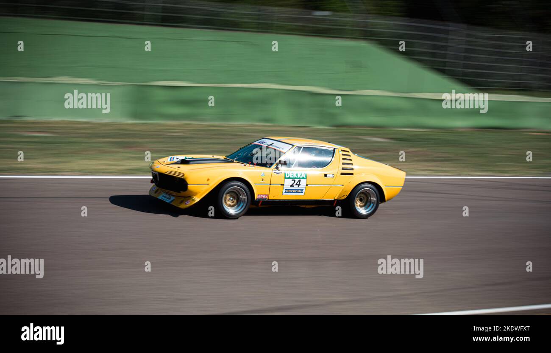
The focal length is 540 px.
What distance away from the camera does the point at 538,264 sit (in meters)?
7.13

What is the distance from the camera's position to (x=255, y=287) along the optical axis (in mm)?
5750

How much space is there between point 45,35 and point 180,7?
4.70 metres

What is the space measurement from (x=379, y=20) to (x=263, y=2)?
539 cm

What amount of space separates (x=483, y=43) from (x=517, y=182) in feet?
28.8

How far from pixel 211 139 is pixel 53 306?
9.77 m

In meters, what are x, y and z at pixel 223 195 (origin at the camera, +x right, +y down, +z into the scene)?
(-0.75, 0.28, 7.90)

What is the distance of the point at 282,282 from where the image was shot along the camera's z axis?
593cm

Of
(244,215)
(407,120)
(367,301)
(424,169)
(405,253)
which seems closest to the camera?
(367,301)

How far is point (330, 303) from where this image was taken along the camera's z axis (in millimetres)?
5457

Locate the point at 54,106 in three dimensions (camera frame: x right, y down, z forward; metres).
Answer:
(-5.92, -1.87, 14.59)

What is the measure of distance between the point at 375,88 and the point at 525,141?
17.7ft

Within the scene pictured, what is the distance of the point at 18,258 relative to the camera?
6.07 m

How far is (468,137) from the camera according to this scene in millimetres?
17078

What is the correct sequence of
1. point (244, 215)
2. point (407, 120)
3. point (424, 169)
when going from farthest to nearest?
1. point (407, 120)
2. point (424, 169)
3. point (244, 215)

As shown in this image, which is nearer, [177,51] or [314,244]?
[314,244]

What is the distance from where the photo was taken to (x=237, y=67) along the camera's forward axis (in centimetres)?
1939

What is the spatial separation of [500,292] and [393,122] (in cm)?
1142

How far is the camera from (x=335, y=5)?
21.6 m

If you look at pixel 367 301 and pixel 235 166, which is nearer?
pixel 367 301

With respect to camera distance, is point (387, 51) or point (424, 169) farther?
point (387, 51)

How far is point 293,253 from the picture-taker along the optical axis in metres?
6.88

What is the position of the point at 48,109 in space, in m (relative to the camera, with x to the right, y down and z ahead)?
(-6.06, -1.80, 14.57)
